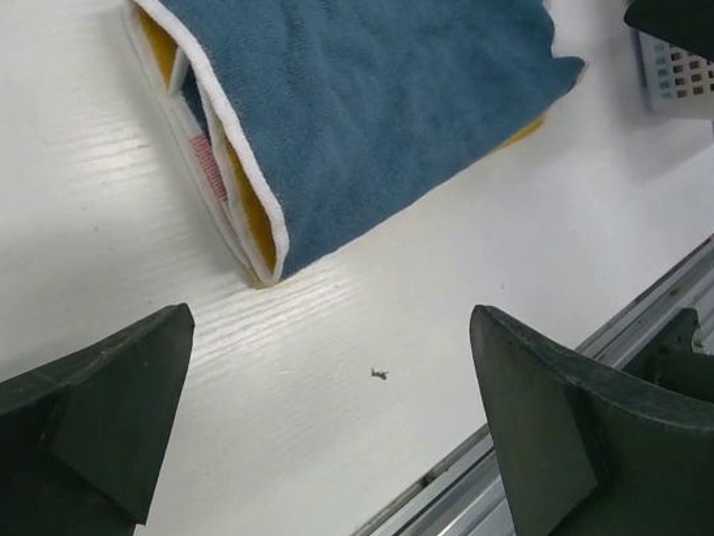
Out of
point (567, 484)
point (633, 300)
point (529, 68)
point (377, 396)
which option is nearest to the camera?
point (567, 484)

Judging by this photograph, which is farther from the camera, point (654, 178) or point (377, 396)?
point (654, 178)

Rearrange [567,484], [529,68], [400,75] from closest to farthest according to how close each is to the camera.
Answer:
[567,484], [400,75], [529,68]

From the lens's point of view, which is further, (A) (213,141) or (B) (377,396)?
(B) (377,396)

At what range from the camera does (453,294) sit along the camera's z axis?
31.1 centimetres

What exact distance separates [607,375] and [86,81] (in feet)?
0.641

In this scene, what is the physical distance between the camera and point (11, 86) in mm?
172

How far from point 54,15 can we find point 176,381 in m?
0.143

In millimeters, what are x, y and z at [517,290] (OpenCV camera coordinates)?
(110, 16, 350)

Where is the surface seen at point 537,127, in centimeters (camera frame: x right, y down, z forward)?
(12.8, -9.9, 36.0)

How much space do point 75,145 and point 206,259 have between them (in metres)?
0.066

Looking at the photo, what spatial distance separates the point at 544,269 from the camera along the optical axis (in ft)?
1.216

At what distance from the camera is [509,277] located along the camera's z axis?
34.5 centimetres

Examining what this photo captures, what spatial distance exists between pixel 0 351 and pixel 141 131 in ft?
0.309

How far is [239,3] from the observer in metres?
0.193

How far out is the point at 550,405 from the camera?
9.2 centimetres

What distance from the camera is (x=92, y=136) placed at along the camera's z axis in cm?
18.8

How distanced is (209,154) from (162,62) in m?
0.039

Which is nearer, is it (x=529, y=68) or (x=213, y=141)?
(x=213, y=141)

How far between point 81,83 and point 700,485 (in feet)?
0.696

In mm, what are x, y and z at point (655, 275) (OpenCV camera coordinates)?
(284, 7, 485)

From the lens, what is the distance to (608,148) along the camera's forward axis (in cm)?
42.7

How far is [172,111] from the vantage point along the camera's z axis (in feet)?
0.677
